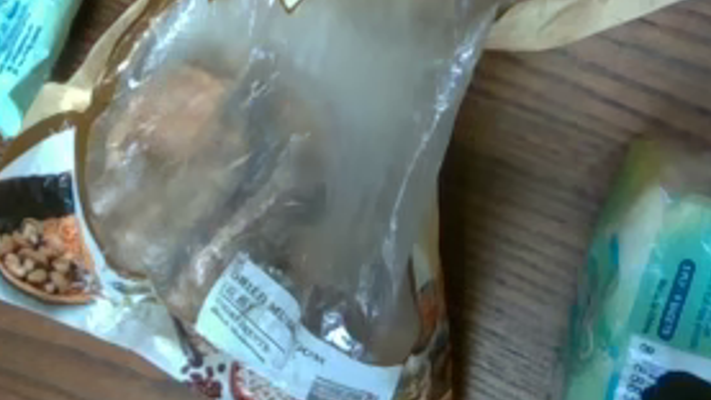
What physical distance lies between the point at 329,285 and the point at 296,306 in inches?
0.44

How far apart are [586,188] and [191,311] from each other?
99 mm

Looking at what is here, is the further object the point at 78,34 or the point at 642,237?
the point at 78,34

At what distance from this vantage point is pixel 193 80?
8.13 inches

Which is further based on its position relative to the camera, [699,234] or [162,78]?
[162,78]

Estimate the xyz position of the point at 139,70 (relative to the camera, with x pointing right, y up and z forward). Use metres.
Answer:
(-0.057, 0.034, 0.212)

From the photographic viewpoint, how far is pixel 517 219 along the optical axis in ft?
0.700

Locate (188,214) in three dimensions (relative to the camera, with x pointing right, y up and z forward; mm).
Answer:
(-41, -3, 200)

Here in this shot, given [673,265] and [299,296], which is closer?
[673,265]

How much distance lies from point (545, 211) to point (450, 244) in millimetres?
25

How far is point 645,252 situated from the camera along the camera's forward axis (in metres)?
0.154

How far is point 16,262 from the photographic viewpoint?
223mm

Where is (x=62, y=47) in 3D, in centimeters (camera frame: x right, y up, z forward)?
(-9.2, 4.8, 24.8)

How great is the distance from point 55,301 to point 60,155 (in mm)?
43

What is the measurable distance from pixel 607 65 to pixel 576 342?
0.064 m

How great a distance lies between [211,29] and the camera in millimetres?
205

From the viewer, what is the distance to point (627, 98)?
7.81 inches

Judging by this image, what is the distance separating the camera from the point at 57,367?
0.913 feet

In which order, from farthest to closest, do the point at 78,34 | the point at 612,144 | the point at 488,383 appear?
the point at 78,34 > the point at 488,383 > the point at 612,144

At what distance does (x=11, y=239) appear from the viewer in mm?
221

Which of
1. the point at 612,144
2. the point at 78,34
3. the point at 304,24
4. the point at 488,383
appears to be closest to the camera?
the point at 304,24

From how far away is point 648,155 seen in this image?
0.180 metres

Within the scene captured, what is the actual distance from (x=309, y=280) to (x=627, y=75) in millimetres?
86
